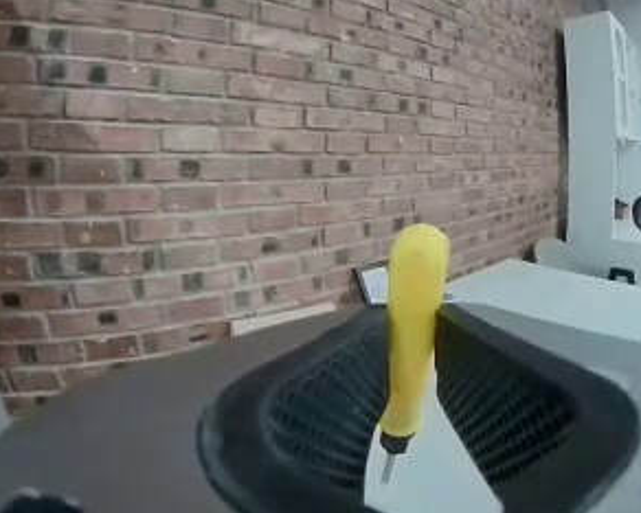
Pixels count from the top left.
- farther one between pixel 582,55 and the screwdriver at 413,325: Pixel 582,55.
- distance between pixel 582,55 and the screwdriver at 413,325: 1788 millimeters.
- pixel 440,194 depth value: 991 millimeters.
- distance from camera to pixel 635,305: 702 millimeters.
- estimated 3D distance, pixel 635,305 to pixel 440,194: 677 millimeters.
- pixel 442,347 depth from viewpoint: 113 millimeters.
